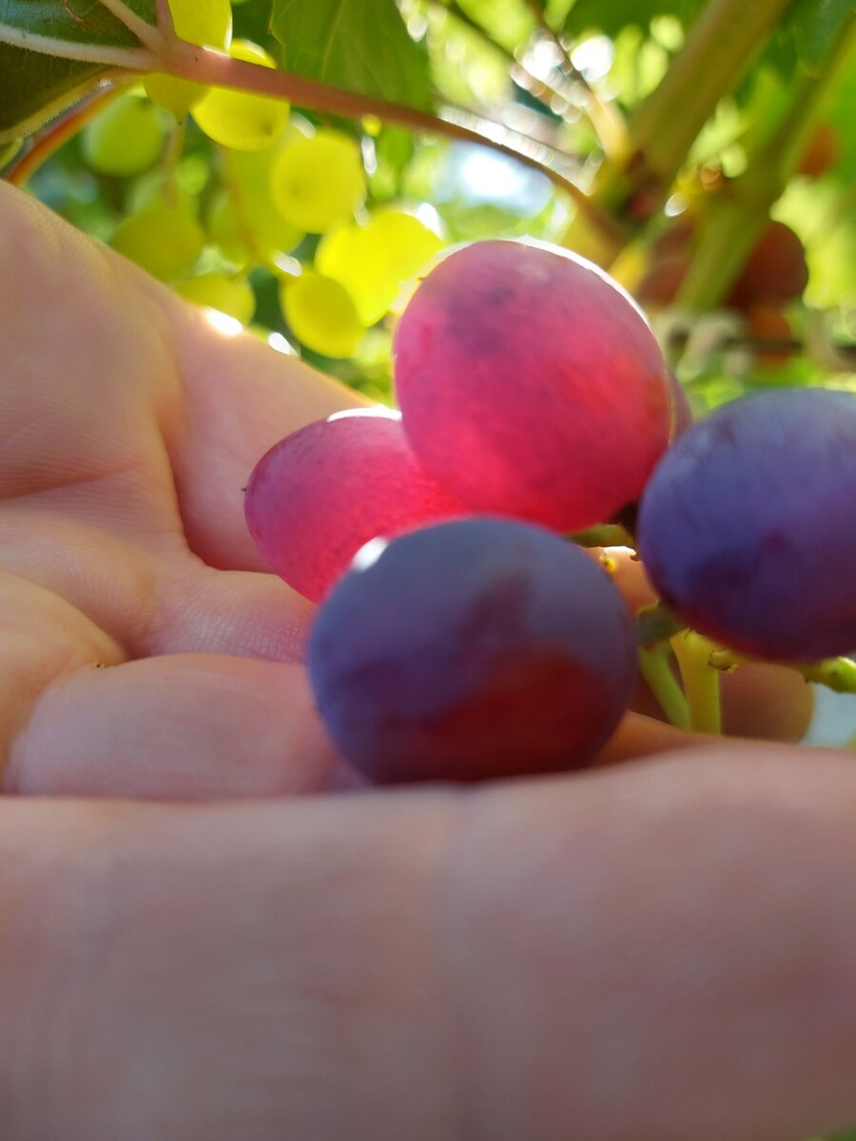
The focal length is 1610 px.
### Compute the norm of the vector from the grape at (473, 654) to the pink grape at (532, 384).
29 mm or so.

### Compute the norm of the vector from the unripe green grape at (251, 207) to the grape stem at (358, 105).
32 mm or so.

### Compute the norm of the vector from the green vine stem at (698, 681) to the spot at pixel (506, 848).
37 mm or so.

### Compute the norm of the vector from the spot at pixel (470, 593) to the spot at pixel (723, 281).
136 mm or so.

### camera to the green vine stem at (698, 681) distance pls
Looks like 136 mm.

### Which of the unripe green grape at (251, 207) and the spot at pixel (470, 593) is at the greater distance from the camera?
The unripe green grape at (251, 207) is further away.

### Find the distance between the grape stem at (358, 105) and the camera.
183 mm, roughly.

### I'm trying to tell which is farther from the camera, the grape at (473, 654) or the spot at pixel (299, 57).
It would be the spot at pixel (299, 57).

